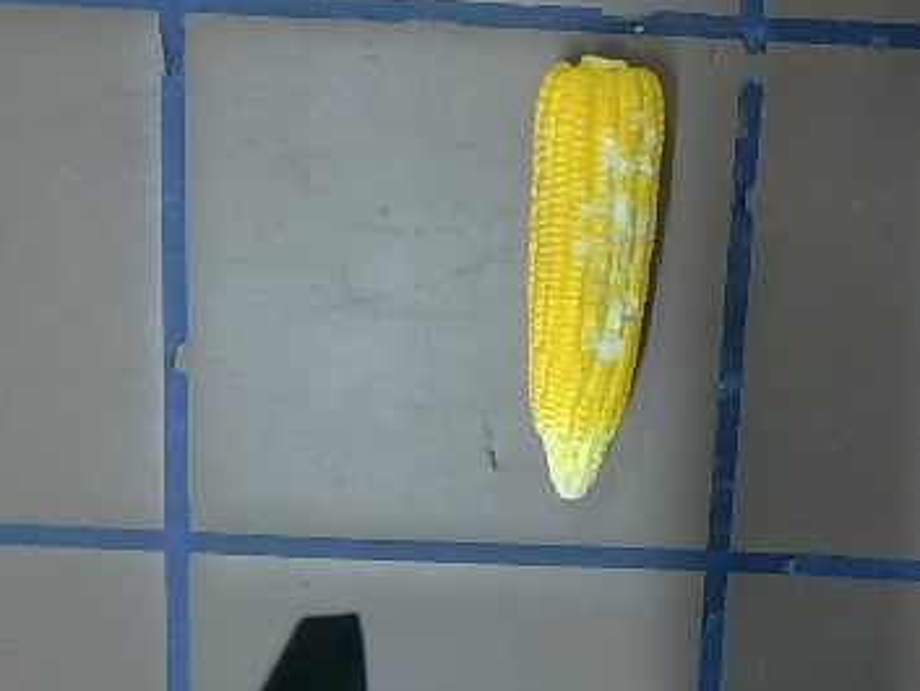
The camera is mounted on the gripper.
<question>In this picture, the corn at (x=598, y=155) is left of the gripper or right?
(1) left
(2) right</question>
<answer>(1)</answer>
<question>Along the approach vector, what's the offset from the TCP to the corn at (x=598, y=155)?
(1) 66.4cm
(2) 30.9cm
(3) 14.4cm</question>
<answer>(2)</answer>
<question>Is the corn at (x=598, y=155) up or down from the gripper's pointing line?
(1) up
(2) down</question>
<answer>(1)</answer>
